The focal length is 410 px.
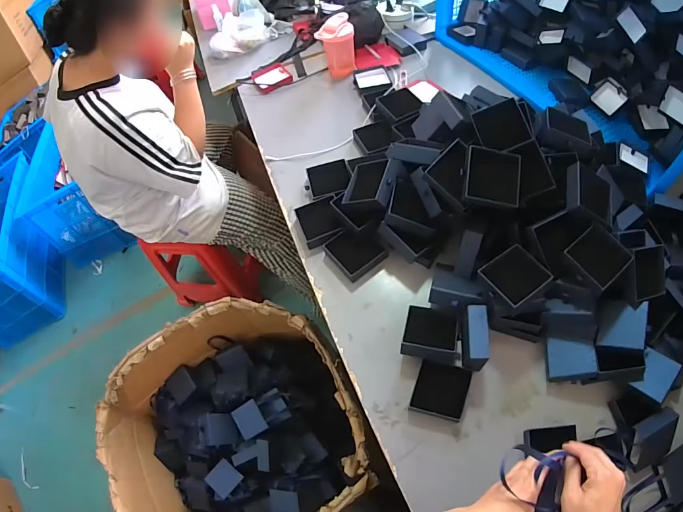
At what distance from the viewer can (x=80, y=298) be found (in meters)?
1.682

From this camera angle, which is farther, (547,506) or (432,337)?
(432,337)

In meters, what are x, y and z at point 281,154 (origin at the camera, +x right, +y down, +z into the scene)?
(-0.141, -0.234, 0.922)

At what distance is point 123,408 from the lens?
3.281 ft

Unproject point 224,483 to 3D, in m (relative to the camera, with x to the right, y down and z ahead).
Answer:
(-0.335, 0.611, 0.962)

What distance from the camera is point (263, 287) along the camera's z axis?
1511 mm

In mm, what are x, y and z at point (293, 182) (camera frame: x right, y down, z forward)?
(-104, -160, 874)

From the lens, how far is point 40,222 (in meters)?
1.465

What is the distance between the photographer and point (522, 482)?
37.1cm

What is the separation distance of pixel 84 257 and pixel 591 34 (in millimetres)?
2262

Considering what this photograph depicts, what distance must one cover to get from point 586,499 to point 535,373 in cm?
33.7

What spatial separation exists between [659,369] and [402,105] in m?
0.761

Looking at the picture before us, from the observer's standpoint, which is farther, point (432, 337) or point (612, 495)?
point (432, 337)

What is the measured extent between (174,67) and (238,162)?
0.715m

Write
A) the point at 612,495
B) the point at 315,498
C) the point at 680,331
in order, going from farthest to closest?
the point at 315,498
the point at 680,331
the point at 612,495

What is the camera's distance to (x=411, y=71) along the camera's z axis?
1.017 metres

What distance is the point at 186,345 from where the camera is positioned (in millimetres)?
1073

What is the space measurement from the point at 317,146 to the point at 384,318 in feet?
1.440

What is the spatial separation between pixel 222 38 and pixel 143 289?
104.5cm

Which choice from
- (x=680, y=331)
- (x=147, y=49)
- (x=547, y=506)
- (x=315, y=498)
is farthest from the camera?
(x=315, y=498)

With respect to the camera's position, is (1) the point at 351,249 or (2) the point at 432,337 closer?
(2) the point at 432,337

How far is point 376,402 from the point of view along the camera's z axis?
0.642m

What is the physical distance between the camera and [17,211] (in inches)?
55.32
